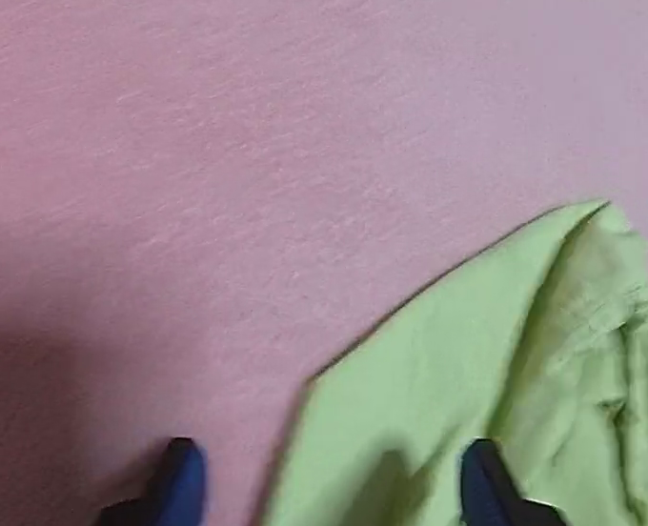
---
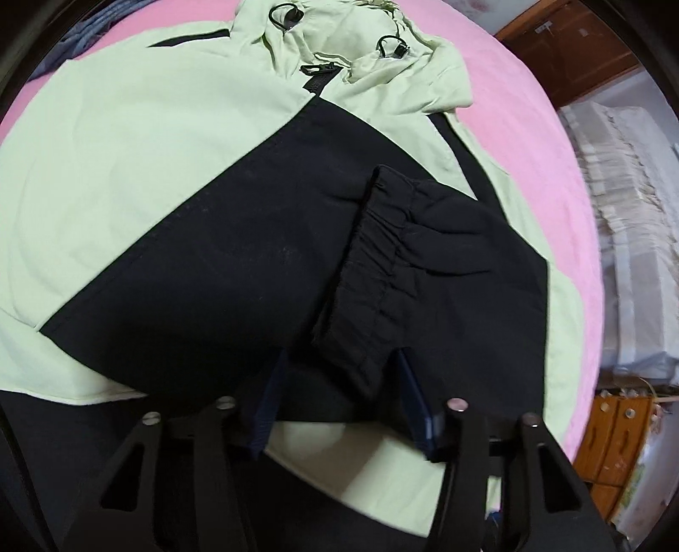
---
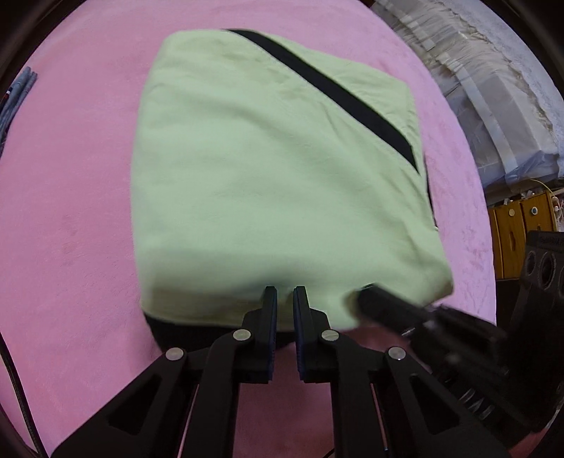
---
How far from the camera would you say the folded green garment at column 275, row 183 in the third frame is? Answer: about 0.133 m
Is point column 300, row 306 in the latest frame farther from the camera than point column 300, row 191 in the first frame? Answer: no
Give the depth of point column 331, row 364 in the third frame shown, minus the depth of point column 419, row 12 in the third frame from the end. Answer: -0.159 m
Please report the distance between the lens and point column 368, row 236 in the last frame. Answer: about 0.145 m
